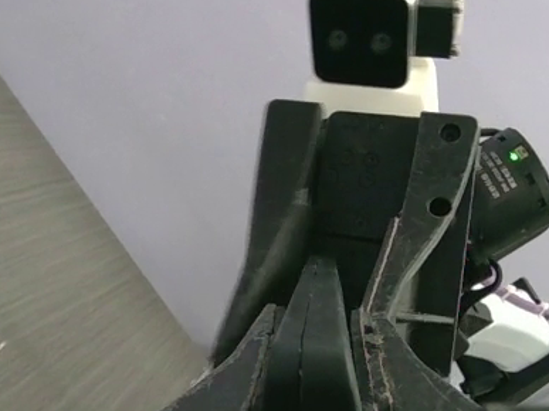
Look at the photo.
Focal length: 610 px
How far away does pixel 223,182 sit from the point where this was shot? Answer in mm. 813 millimetres.
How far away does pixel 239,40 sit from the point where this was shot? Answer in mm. 785 millimetres.
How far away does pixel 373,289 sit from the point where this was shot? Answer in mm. 179 millimetres.
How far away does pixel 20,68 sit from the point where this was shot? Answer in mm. 858 millimetres.
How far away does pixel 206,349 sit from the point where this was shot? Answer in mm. 831 millimetres.
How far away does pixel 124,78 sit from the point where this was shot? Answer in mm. 826 millimetres.
